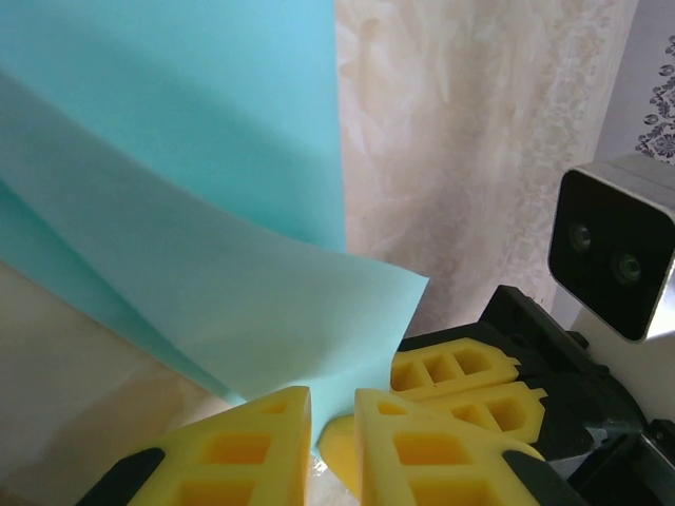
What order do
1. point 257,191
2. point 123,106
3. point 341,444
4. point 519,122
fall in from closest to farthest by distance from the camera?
point 123,106, point 257,191, point 341,444, point 519,122

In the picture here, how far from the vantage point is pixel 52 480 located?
6.9 centimetres

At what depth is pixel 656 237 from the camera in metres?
0.095

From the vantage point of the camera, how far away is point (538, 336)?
13.3cm

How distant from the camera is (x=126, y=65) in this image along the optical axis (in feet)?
0.199

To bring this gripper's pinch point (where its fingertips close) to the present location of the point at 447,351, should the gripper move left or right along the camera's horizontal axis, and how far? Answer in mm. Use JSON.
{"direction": "right", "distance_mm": 34}

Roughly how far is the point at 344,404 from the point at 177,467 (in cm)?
5.5

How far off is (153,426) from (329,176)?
2.73 inches

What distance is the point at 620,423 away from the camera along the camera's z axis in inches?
4.11

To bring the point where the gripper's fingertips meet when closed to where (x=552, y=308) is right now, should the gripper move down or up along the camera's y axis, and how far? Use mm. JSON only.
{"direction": "down", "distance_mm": 40}

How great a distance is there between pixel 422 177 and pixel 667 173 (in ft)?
0.227

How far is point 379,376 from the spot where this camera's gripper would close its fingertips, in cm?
2.3

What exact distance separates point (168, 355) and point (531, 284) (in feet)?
1.218

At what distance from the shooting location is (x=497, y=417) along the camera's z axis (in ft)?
0.359

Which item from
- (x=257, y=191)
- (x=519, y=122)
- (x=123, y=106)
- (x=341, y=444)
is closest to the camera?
(x=123, y=106)

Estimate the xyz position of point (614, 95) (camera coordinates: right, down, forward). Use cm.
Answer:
(36.4, -20.7, 52.6)

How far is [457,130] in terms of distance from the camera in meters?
0.161

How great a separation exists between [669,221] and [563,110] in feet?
0.830

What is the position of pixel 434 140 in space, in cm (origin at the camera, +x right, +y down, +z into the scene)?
(3.7, -4.1, 14.8)

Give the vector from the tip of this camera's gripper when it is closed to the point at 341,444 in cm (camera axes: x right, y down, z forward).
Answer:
(0.2, 1.3, 1.1)

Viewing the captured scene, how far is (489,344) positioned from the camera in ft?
0.417

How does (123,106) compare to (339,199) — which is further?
(339,199)

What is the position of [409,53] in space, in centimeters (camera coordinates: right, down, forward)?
(2.3, -5.9, 12.0)

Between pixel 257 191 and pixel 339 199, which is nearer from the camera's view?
pixel 257 191

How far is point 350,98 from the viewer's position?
0.105 m

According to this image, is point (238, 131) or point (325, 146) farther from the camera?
point (325, 146)
